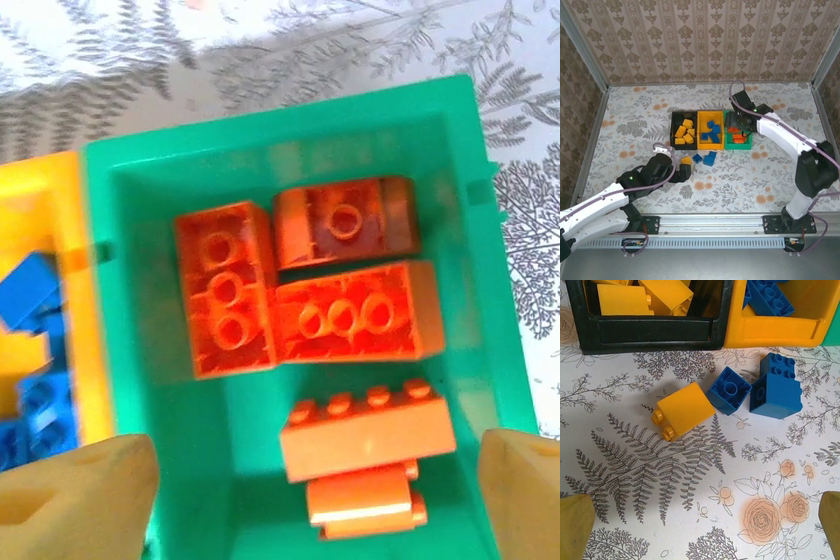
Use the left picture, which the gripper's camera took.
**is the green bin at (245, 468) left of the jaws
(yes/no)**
Yes.

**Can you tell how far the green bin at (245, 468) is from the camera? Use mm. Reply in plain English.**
204 millimeters or so.

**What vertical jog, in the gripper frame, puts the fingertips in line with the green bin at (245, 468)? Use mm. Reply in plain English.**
I'd say 91 millimeters down.

